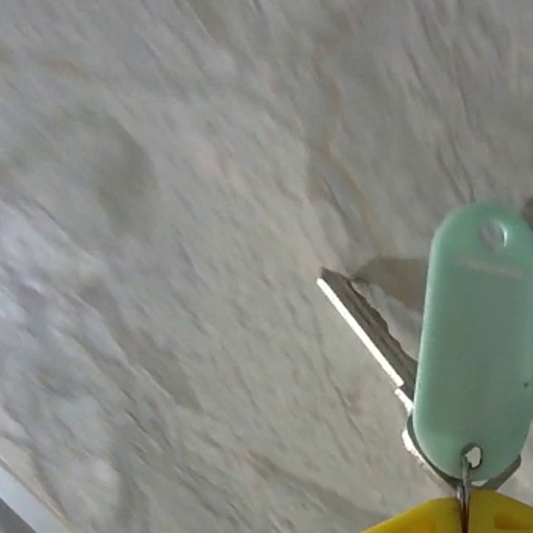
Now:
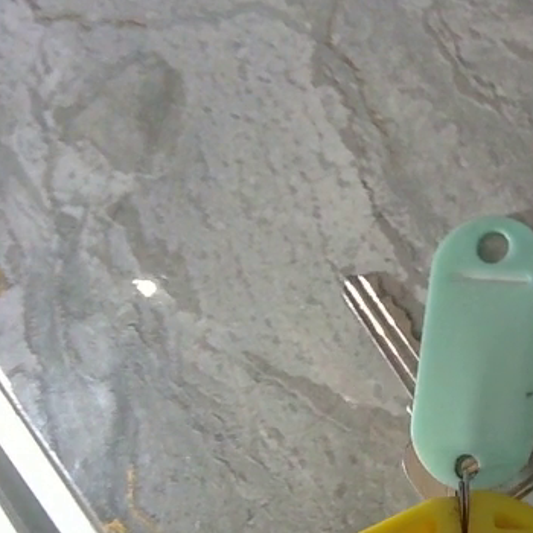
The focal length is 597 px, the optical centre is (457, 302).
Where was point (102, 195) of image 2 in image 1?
[66, 271]
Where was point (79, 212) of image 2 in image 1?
[41, 286]
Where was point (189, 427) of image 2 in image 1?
[200, 508]
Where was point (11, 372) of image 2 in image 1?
out of view
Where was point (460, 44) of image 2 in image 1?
[473, 187]
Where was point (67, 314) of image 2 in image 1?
[50, 391]
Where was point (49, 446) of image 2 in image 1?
[53, 507]
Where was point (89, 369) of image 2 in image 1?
[84, 445]
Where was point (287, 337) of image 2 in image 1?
[292, 445]
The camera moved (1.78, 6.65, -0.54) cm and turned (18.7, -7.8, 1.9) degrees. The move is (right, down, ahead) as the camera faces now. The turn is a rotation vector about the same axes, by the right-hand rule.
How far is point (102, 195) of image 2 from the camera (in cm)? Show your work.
Match in image 1: (66, 271)
Lens distortion: small
Without the rotation = (66, 271) rotated by (-18.7, 7.8, -1.9) degrees = (164, 477)
Shift in y = 477 - 195 = 282 px
Pixels from centre = 477 - 302 = 175 px
Depth = (focal length * move down - pixels from centre * move ahead) / shift = (597 * 6.65 - 175 * (-0.54)) / 282 = (3970.05 - (-94.5)) / 282 = 4064.55 / 282 = 14.4 cm
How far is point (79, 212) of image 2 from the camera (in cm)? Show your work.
Match in image 1: (41, 286)
Lens distortion: too large to triangulate
Estimated depth: about 14.4 cm
